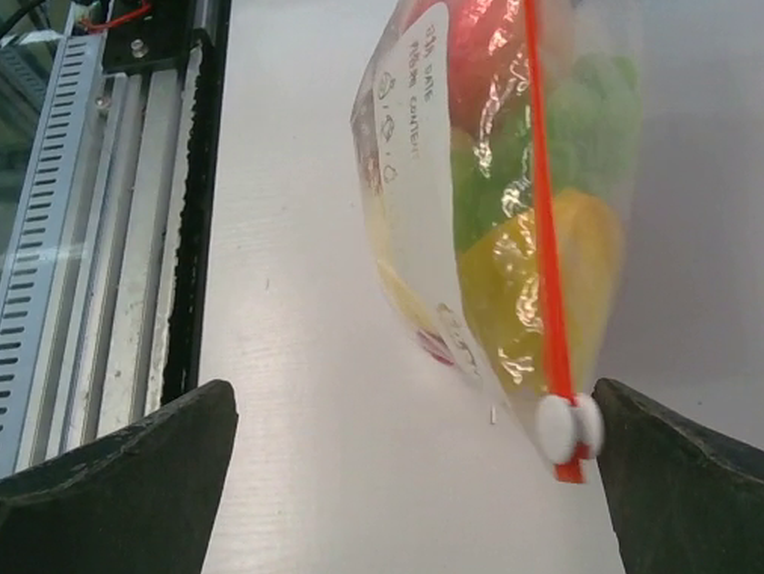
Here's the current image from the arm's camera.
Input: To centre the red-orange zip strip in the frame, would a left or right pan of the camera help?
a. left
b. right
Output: b
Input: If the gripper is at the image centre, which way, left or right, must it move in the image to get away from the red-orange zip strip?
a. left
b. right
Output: a
